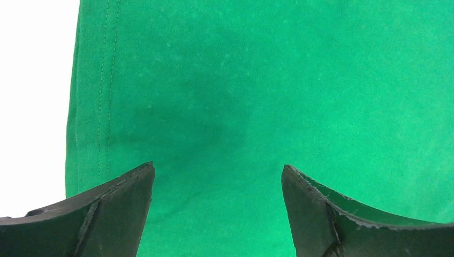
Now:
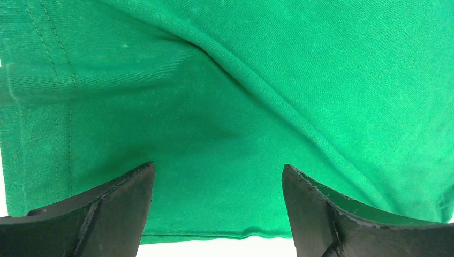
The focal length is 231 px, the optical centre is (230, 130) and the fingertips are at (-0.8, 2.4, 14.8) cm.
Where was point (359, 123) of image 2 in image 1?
[367, 139]
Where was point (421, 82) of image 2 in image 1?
[428, 102]
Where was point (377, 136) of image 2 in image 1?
[387, 152]
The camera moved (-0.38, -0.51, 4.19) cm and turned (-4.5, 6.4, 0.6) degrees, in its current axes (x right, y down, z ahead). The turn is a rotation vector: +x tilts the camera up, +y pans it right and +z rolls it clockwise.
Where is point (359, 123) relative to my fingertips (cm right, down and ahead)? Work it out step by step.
Same point in image 1: (367, 139)
Lens distortion: small
With the camera's turn undone = (367, 139) rotated by (4.5, -6.4, -0.6) degrees = (334, 120)
Shift in x = 334 − 359 = -25 px
Pixels from centre = 334 − 230 = 104 px
Depth = (focal length × move right − pixels from centre × move ahead) ÷ shift = (231 × (-0.38) − 104 × 4.19) ÷ (-25) = (-87.78 − 435.76) ÷ (-25) = -523.54 ÷ (-25) = 20.9 cm
Right of the camera = (x − centre x) × depth ÷ focal length = (359 − 230) × 20.9 ÷ 231 = 11.7 cm
Down from the camera = (y − centre y) × depth ÷ focal length = (123 − 130) × 20.9 ÷ 231 = -0.6 cm
From the fingertips = (right, down, depth) − fingertips = (11.7, -0.6, 20.9) − (-0.8, 2.4, 14.8) = (12.5, -3.0, 6.1) cm
Is that point where the fingertips would close? no
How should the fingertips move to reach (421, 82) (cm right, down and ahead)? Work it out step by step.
Same point in image 1: (428, 102)
Lens distortion: small
With the camera's turn undone = (428, 102) rotated by (4.5, -6.4, -0.6) degrees = (389, 85)
Shift in x = 389 − 421 = -32 px
Pixels from centre = 389 − 230 = 159 px
Depth = (focal length × move right − pixels from centre × move ahead) ÷ shift = (231 × (-0.38) − 159 × 4.19) ÷ (-32) = (-87.78 − 666.21) ÷ (-32) = -753.99 ÷ (-32) = 23.6 cm
Right of the camera ≈ 19.8 cm
Down from the camera ≈ -5.0 cm
From the fingertips = (right, down, depth) − fingertips = (19.8, -5.0, 23.6) − (-0.8, 2.4, 14.8) = (20.6, -7.4, 8.8) cm
Is that point where the fingertips would close? no
